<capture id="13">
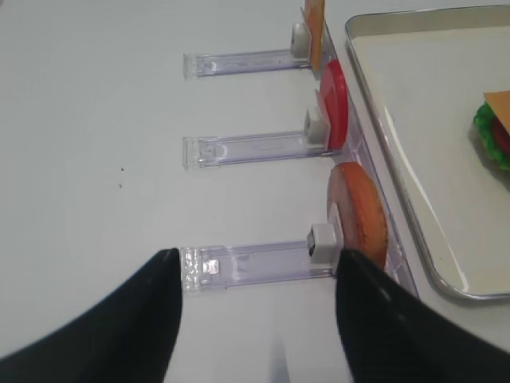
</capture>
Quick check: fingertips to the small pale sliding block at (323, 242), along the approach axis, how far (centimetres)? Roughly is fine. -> 15 cm
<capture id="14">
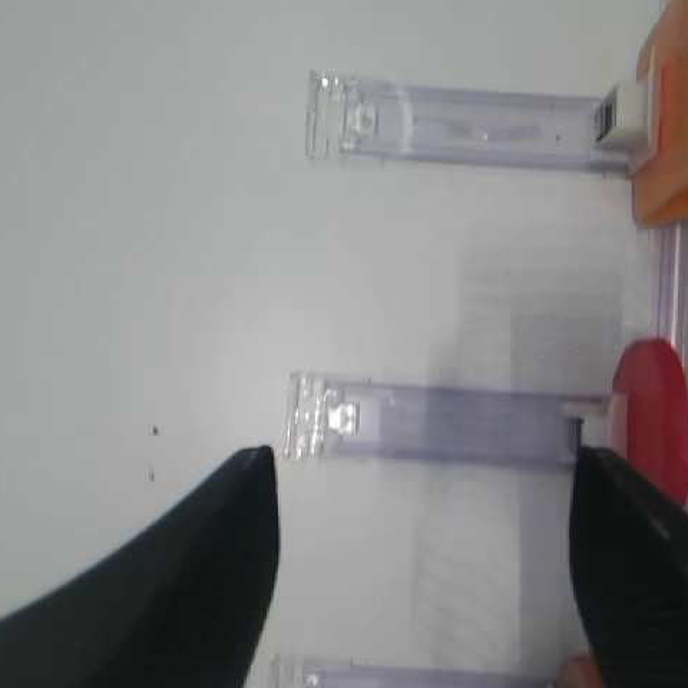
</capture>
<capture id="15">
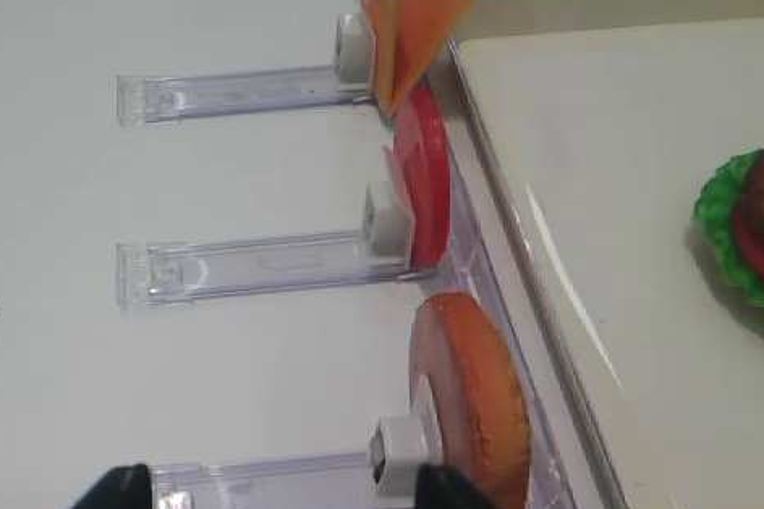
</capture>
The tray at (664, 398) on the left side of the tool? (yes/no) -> no
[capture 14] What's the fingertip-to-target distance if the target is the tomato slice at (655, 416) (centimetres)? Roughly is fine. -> 17 cm
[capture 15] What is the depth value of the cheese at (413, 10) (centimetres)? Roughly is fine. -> 42 cm
